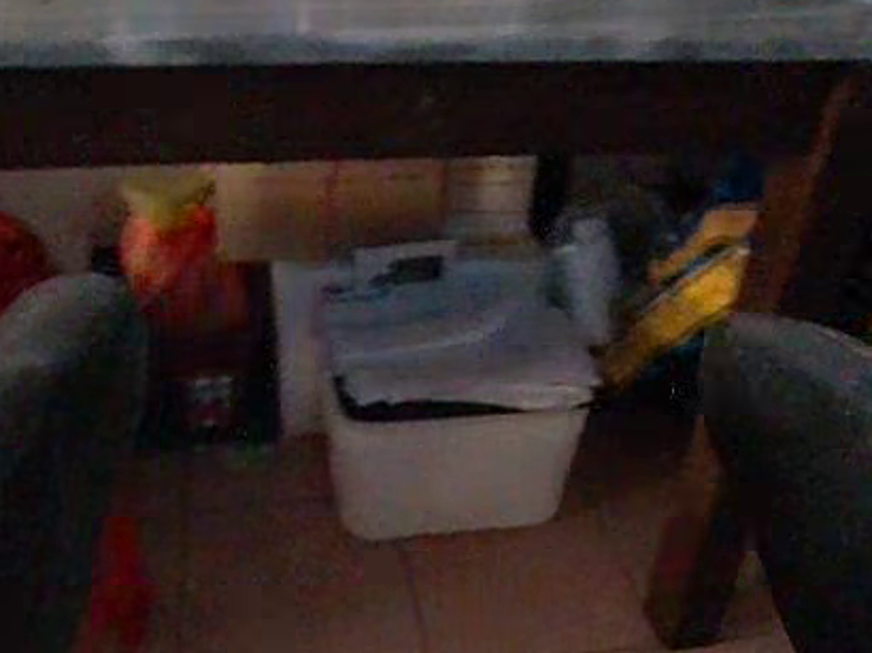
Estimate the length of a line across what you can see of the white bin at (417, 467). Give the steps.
True size ≈ 30.7 cm
Opposite edges: (328, 457), (565, 484)
Apparent size = √((565 − 328)² + (484 − 457)²) = 239 px
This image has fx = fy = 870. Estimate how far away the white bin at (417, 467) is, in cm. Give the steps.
Distance = focal length × true size / apparent size = 870 × 30.7 / 239 = 111.8 cm
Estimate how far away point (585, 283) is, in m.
1.160
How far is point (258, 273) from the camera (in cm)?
119.5
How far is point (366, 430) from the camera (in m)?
1.014
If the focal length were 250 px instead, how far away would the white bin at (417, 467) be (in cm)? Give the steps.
Distance = focal length × true size / apparent size = 250 × 30.7 / 239 = 32.1 cm
